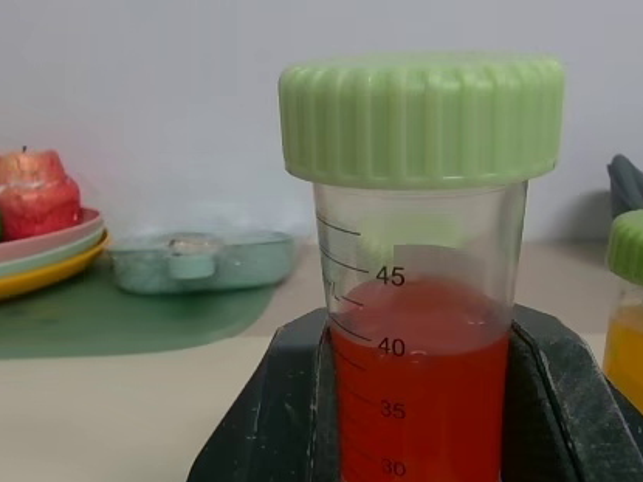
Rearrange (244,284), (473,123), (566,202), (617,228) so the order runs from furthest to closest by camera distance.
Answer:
(566,202) > (244,284) > (617,228) > (473,123)

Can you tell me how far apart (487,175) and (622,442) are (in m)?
0.030

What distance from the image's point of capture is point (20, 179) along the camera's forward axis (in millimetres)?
482

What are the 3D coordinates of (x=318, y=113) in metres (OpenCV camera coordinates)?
(0.000, -0.013, 0.067)

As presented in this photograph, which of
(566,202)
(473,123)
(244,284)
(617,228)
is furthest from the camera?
(566,202)

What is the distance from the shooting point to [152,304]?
0.429 metres

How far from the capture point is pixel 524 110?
0.063m

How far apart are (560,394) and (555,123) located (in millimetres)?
30

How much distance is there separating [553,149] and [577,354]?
0.025 metres

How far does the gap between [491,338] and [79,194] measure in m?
0.523

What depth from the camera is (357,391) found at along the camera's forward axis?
8.1 centimetres

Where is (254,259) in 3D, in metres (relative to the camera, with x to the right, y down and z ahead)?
(-0.047, 0.014, 0.447)

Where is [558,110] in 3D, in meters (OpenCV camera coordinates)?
(0.027, -0.015, 0.068)

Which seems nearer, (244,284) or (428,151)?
(428,151)

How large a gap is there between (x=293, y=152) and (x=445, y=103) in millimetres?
19

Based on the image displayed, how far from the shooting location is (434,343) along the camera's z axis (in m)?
0.073

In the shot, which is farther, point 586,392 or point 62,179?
point 62,179

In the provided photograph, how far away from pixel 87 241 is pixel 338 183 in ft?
1.431

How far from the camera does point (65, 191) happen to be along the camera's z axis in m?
0.502

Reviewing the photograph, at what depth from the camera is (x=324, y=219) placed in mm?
76

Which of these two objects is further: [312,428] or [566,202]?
[566,202]

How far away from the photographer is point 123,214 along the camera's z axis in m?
0.547

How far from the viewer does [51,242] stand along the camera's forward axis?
434mm
